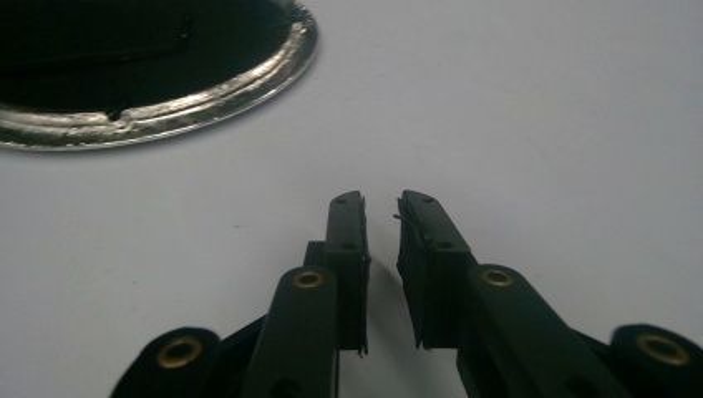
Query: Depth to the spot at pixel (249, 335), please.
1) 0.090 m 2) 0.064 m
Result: 2)
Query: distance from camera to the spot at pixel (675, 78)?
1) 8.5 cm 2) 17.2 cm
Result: 2)
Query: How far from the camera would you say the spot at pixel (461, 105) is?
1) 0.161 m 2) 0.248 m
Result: 1)
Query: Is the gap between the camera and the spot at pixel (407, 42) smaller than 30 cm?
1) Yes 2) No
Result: 1)
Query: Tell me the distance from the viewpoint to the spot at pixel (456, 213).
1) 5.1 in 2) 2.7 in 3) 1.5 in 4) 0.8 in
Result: 1)
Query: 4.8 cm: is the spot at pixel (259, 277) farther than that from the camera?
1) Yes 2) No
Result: 1)
